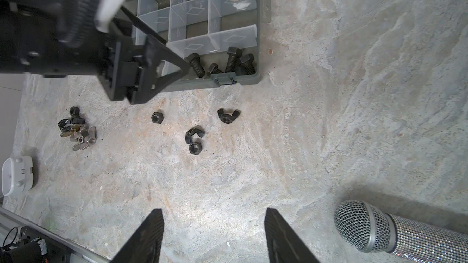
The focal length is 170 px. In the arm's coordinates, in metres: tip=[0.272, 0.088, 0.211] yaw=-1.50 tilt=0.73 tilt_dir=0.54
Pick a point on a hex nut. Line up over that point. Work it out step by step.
Hex nut: pixel (156, 117)
Where the gripper would land: (259, 172)
Gap right in the picture ~ -0.199 m
Gap up in the picture ~ 0.096 m
Picture right, in the arm's axes = (cos(yaw), sin(yaw)) = (cos(-1.50), sin(-1.50)) = (0.071, -0.997)
Picture up, in the arm's axes = (-sin(yaw), cos(yaw)) = (0.997, 0.071)
Move = gap right * picture right + gap up * picture up = -0.199 * (0.071, -0.997) + 0.096 * (0.997, 0.071) = (0.082, 0.205) m
New position = tip + move = (0.272, 0.088) + (0.082, 0.205) = (0.354, 0.293) m
Length of the move = sqrt(0.082**2 + 0.205**2) = 0.221 m
Lined up before the move (within 0.02 m)? 0.221 >= 0.02, so no
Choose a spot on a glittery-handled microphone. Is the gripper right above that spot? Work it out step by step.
Glittery-handled microphone: pixel (375, 231)
Where the gripper would land: (259, 172)
Gap right in the picture ~ 0.124 m
Gap up in the picture ~ -0.046 m
Picture right, in the arm's axes = (cos(yaw), sin(yaw)) = (cos(-1.50), sin(-1.50)) = (0.071, -0.997)
Picture up, in the arm's axes = (-sin(yaw), cos(yaw)) = (0.997, 0.071)
Move = gap right * picture right + gap up * picture up = 0.124 * (0.071, -0.997) + (-0.046) * (0.997, 0.071) = (-0.037, -0.127) m
New position = tip + move = (0.272, 0.088) + (-0.037, -0.127) = (0.235, -0.039) m
Length of the move = sqrt((-0.037)**2 + (-0.127)**2) = 0.132 m
Lined up (within 0.02 m)? 0.132 >= 0.02, so no
